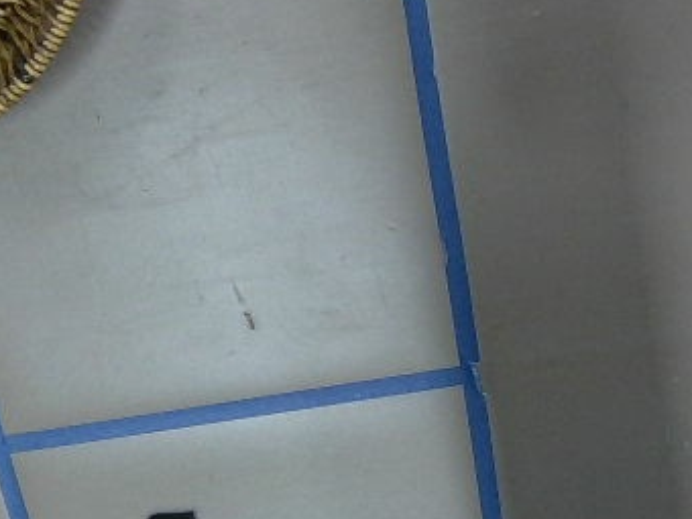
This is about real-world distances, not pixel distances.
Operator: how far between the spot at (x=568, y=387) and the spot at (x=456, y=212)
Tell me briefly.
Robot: About 10.5 cm, straight-line.
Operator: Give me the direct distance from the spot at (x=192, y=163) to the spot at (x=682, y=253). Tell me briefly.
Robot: 23.2 cm or so.
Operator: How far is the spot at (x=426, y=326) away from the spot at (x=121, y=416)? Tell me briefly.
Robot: The distance is about 15.8 cm.
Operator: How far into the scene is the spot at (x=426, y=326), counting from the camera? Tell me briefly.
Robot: Around 45.8 cm.
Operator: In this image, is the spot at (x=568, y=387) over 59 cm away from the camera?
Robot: no
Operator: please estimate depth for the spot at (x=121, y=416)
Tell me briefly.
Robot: That's 48.2 cm.
